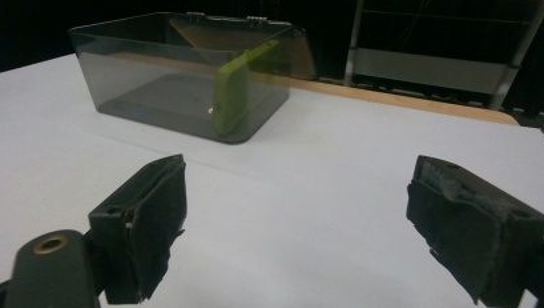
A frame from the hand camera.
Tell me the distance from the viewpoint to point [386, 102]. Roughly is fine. 0.47 m or so.
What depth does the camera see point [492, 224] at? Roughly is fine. 0.07 m or so.
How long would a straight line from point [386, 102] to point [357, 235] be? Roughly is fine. My estimate is 0.31 m.
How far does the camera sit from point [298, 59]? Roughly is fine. 0.48 m from the camera.
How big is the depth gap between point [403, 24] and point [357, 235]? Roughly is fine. About 1.39 m further away.
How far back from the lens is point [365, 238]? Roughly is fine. Looks like 0.21 m.
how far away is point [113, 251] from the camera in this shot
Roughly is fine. 0.06 m, roughly.
